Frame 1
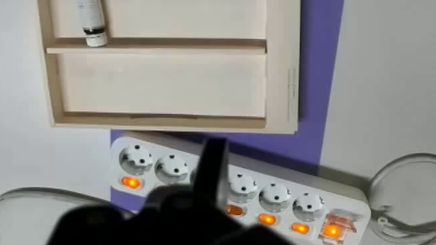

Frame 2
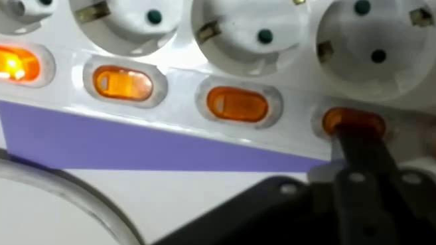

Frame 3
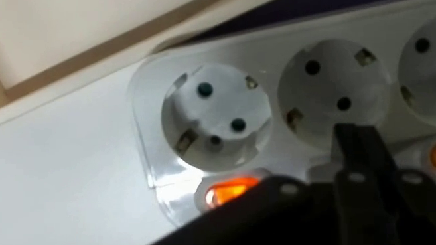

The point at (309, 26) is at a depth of 16.3 cm.
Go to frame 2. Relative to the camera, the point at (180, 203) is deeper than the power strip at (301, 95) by 7.0 cm.
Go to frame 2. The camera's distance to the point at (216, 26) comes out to 16.8 cm.
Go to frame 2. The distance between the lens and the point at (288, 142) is 17.5 cm.
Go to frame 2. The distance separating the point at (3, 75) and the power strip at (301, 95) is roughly 10.8 cm.
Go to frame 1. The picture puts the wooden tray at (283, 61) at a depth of 53.3 cm.
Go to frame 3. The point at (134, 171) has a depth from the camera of 22.4 cm.
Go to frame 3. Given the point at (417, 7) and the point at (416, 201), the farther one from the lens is the point at (417, 7).
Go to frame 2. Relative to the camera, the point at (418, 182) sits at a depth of 12.1 cm.
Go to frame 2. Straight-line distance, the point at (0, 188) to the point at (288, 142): 15.3 cm.
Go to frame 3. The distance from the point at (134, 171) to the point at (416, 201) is 13.9 cm.
